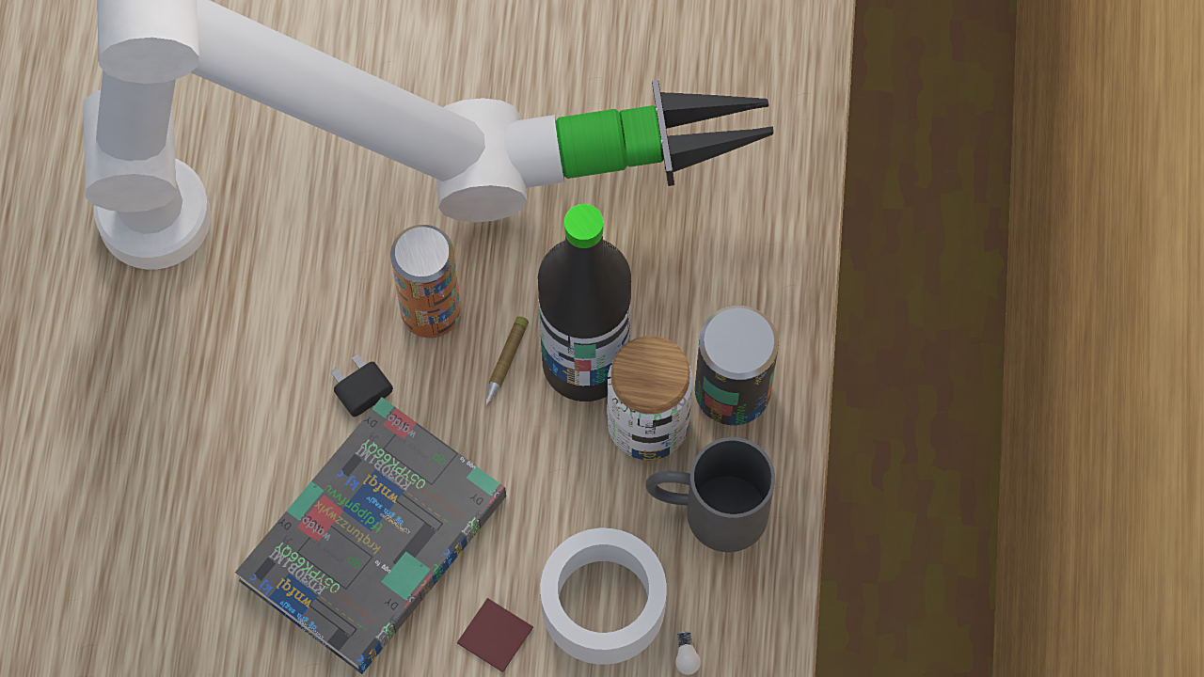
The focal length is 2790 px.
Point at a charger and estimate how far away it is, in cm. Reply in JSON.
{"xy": [361, 386], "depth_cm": 240.0}
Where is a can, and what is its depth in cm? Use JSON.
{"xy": [426, 280], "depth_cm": 231.7}
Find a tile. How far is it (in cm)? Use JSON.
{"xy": [495, 635], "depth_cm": 233.8}
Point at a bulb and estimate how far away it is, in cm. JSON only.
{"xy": [687, 654], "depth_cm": 231.5}
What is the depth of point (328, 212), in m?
2.483
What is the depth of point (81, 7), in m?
2.558
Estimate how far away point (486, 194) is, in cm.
236.9
